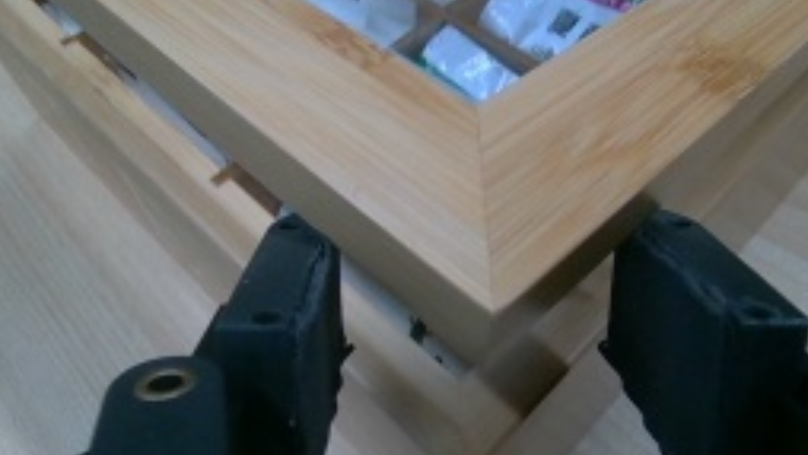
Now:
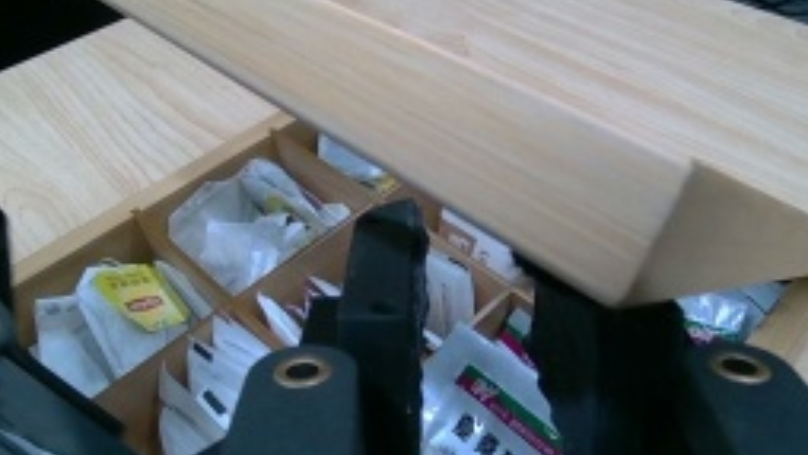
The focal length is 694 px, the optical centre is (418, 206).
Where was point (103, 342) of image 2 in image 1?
out of view
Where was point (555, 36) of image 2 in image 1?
out of view
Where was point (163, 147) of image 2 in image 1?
out of view
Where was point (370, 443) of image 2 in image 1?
on the gripper
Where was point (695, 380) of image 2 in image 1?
on the gripper
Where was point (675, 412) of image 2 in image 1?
on the gripper
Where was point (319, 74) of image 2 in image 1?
out of view
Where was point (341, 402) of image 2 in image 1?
on the gripper
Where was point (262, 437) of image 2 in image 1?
on the gripper
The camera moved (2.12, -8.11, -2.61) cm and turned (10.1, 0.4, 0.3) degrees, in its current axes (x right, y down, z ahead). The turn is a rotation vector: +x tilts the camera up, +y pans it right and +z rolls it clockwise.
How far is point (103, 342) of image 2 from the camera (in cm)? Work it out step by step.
Same point in image 1: out of view, so can't triangulate
Depth by eye ≈ 24.0 cm
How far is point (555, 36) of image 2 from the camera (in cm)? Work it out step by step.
Same point in image 1: out of view, so can't triangulate
Depth by eye ≈ 49.4 cm
